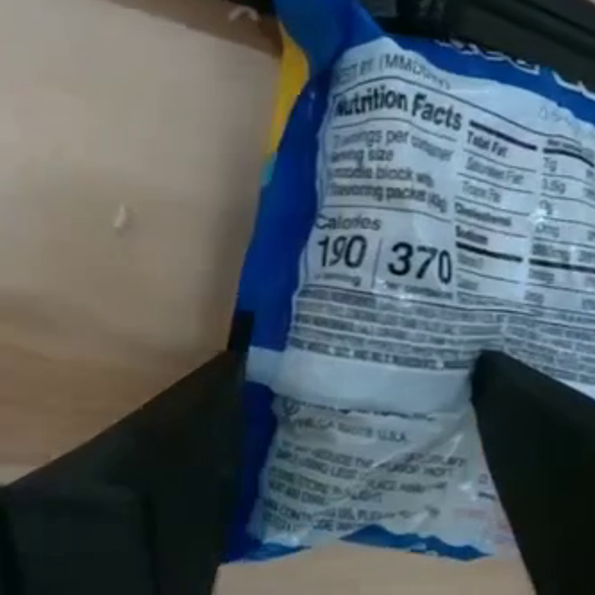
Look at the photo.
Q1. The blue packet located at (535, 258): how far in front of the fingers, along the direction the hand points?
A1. 1.1 centimeters

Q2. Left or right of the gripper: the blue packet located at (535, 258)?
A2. right

